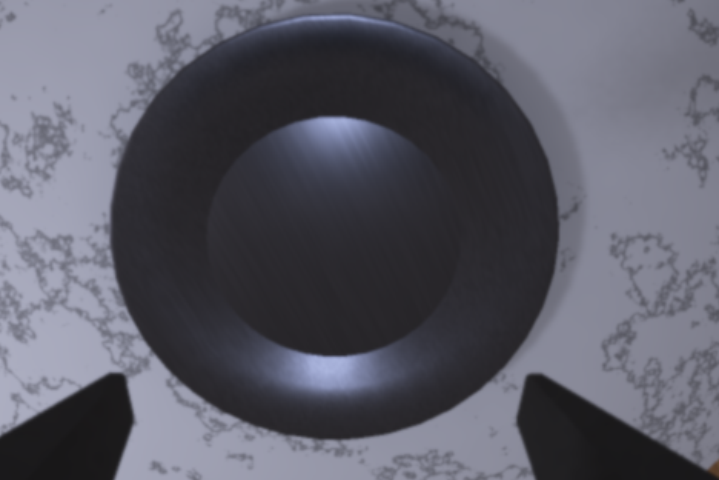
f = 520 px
Check whether the plate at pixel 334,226 sits less than 20cm away from the jaw tips.

yes

Is pixel 453,156 higher or lower than the gripper's aim point in the wrist camera, and by what distance? I need it in cm.

3.8cm up

Along the gripper's forward direction, how far do the fingertips have left to pixel 453,156? I need it in cm.

approx. 15.4cm

